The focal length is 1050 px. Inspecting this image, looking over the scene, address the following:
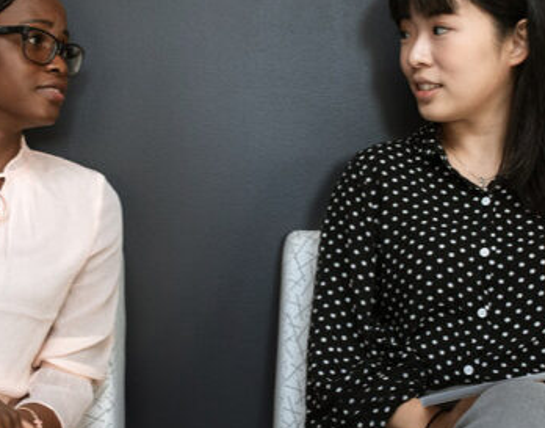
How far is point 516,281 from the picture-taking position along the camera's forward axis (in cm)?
178

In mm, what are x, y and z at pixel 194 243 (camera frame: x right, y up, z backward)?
(-152, -58, -2056)

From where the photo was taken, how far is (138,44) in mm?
2040

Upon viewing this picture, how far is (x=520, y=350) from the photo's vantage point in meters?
1.75

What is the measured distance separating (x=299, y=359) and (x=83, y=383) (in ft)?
1.26

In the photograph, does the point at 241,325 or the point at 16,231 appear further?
the point at 241,325

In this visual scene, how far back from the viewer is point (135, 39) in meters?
2.04

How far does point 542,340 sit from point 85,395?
75cm

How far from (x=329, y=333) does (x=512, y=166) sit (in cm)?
43

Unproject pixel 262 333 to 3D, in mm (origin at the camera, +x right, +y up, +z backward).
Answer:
(-21, -232, -2066)

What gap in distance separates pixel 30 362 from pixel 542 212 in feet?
2.94

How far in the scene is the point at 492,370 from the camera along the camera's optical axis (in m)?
1.75

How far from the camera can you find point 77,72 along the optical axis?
200 cm

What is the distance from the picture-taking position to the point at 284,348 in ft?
6.15

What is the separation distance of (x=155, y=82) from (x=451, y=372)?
788 mm

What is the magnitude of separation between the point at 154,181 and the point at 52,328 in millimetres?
404

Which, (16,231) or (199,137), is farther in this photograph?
(199,137)

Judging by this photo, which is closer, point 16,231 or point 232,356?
point 16,231

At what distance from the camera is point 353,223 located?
1823 mm

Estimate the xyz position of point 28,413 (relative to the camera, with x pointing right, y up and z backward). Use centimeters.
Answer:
(-37, -30, -158)

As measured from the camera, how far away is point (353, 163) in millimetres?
1886
